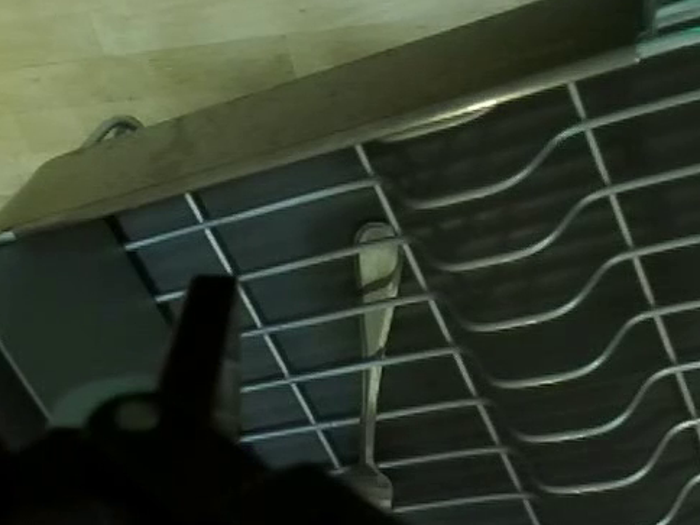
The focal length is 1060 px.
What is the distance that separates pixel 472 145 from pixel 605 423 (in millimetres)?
144

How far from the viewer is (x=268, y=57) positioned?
465mm

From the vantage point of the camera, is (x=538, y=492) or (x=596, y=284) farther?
(x=538, y=492)

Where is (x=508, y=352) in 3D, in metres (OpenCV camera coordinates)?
(0.067, 0.038, 0.455)

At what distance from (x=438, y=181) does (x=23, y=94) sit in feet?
0.724

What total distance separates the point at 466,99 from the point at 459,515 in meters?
0.272

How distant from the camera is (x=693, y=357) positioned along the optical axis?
449 millimetres

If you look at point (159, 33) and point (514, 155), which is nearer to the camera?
point (514, 155)

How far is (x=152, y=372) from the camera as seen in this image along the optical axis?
18.61 inches

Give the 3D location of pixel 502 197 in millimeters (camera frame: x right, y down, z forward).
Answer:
(59, -26, 414)

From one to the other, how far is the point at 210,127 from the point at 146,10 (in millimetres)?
79

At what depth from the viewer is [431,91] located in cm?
35.9

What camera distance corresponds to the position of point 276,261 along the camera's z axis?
48.3 cm

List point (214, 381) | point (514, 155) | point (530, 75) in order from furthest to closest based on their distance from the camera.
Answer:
1. point (514, 155)
2. point (530, 75)
3. point (214, 381)

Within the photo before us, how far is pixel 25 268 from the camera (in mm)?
417

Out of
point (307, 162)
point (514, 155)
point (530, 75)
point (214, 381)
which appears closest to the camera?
point (214, 381)

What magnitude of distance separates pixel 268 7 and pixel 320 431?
20.8cm

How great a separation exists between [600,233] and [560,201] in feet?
0.072

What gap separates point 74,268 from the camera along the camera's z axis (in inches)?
17.54

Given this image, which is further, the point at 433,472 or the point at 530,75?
the point at 433,472

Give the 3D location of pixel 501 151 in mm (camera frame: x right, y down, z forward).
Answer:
(58, -43, 406)

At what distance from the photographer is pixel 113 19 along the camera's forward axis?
475mm

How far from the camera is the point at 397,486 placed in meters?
0.537
